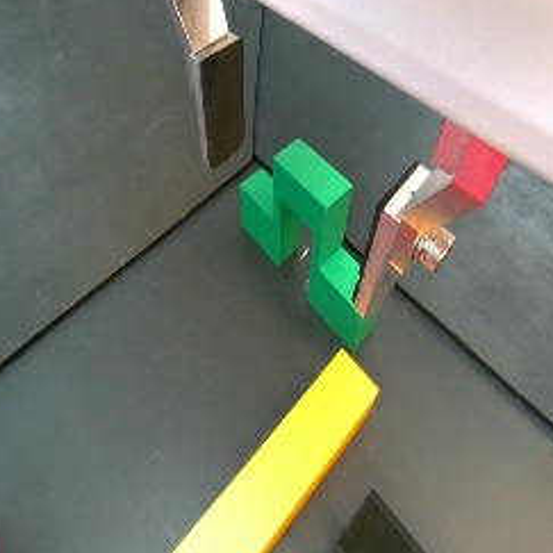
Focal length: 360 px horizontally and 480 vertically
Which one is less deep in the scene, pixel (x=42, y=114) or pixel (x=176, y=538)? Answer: pixel (x=176, y=538)
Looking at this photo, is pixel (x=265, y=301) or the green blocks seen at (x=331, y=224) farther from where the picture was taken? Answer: pixel (x=265, y=301)
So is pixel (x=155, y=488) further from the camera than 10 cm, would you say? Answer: yes
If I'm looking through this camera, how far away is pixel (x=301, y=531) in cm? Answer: approx. 25.6 cm
